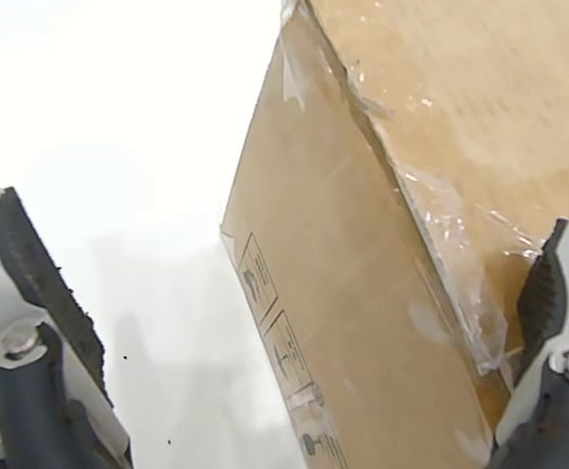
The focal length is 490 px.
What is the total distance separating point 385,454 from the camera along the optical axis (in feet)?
0.535

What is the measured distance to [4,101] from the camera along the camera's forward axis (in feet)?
0.908

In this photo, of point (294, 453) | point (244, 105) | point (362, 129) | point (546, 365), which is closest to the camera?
point (546, 365)

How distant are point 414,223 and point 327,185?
0.043 meters

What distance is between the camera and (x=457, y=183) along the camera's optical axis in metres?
0.135

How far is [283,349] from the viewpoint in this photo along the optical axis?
0.230 m

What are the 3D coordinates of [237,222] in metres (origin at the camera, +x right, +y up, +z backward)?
(-0.024, 0.006, -0.250)

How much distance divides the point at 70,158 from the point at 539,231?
0.240m

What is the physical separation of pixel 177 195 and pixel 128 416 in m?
0.118

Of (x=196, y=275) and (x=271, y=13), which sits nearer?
(x=196, y=275)

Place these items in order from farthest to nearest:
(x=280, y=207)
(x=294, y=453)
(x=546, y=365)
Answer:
(x=294, y=453) → (x=280, y=207) → (x=546, y=365)

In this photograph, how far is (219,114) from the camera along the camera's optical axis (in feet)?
1.032

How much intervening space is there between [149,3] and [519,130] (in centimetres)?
28.9

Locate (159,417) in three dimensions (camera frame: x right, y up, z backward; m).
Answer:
(-0.057, -0.084, -0.228)

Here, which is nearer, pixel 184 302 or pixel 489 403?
pixel 489 403

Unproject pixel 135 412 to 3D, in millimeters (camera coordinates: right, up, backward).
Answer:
(-67, -81, -226)

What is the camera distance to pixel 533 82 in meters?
0.166

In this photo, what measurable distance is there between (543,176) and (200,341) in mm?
173

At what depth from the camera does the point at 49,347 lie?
8.1 cm

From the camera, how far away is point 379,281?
147mm

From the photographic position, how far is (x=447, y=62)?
0.517 feet

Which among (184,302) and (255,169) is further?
(184,302)

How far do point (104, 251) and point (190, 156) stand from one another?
0.257 feet
